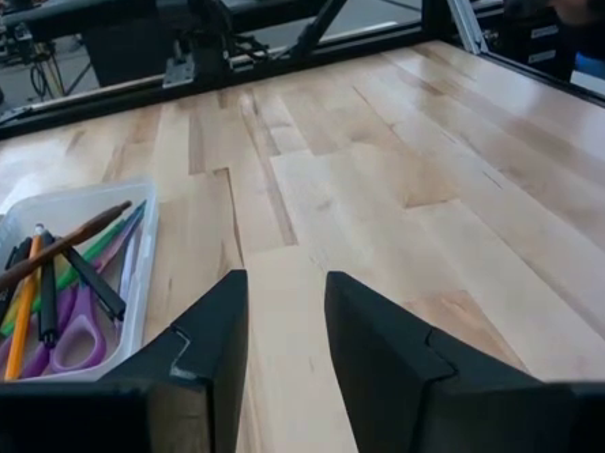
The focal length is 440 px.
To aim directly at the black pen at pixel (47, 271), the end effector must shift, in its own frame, down.
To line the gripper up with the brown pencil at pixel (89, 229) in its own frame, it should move 15 cm left and 9 cm down.
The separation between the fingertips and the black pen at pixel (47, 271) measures 27 cm.
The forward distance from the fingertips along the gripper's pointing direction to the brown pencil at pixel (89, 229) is 25 cm.
